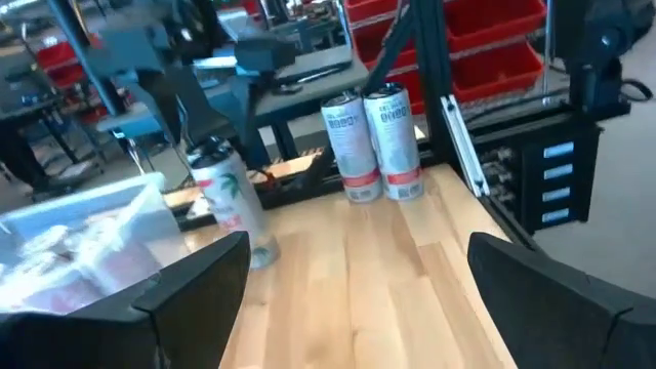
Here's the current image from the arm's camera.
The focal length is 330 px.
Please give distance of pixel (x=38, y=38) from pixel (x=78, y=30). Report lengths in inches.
144.2 inches

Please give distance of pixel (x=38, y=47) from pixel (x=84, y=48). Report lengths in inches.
145.0 inches

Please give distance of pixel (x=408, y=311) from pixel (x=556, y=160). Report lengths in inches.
15.1 inches

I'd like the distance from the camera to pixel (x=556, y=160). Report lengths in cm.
52.1 centimeters

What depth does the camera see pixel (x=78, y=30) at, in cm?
88.0 centimeters

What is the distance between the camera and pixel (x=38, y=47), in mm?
3457 millimeters

